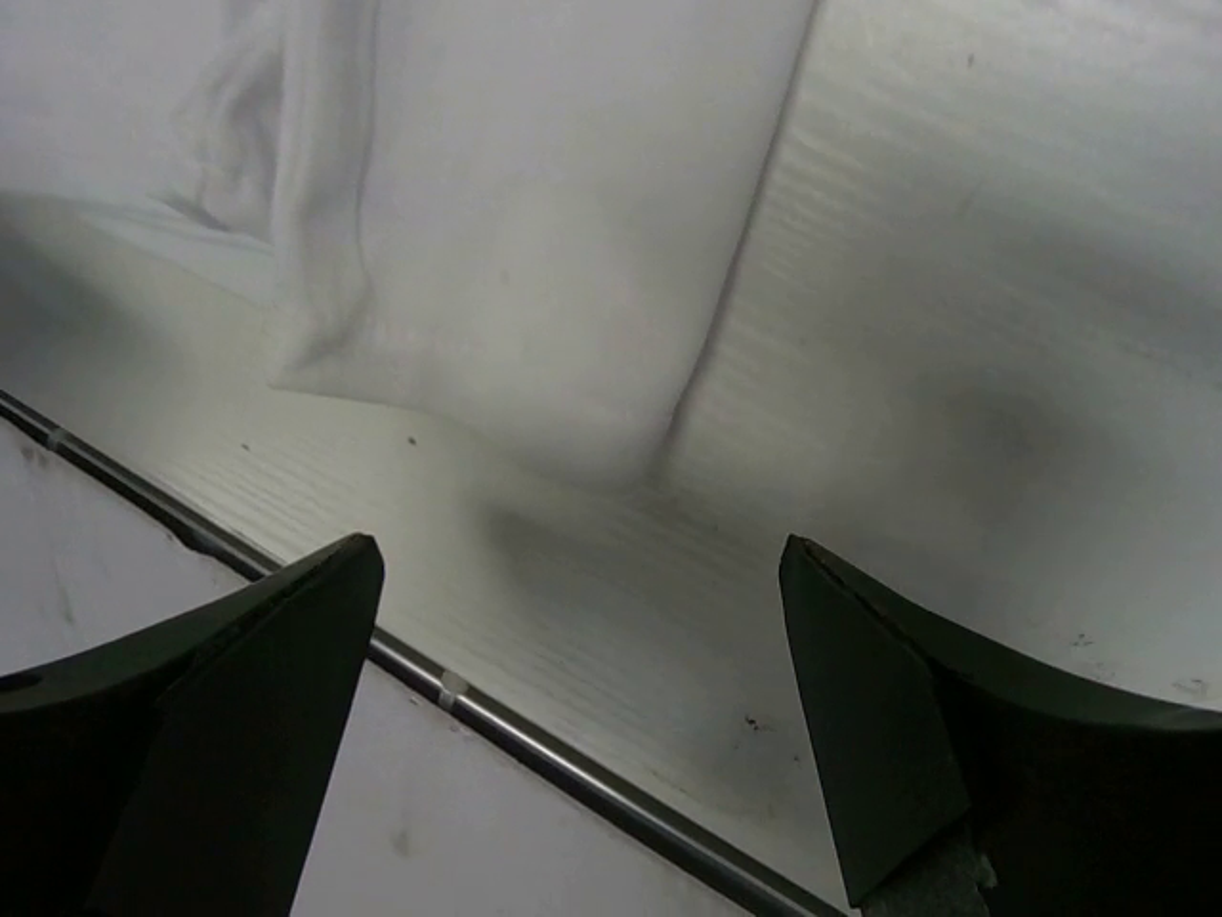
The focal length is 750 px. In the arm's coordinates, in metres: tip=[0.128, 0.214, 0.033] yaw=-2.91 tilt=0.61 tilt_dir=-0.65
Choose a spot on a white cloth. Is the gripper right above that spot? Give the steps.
White cloth: at (499, 191)
Going straight down, the gripper lands at: (624, 505)
Gap right in the picture ≈ -0.027 m
Gap up in the picture ≈ 0.065 m
Picture right, in the arm's axes = (cos(yaw), sin(yaw)) = (cos(-2.91), sin(-2.91)) = (-0.973, -0.230)
Picture up, in the arm's axes = (-sin(yaw), cos(yaw)) = (0.230, -0.973)
Move = gap right × picture right + gap up × picture up = -0.027 × (-0.973, -0.230) + 0.065 × (0.230, -0.973) = (0.041, -0.057) m
Target = tip + move = (0.128, 0.214) + (0.041, -0.057) = (0.169, 0.157) m
Length of the move = √(0.041² + (-0.057)²) = 0.070 m
Lined up (within 0.02 m)? 0.070 ≥ 0.02, so no
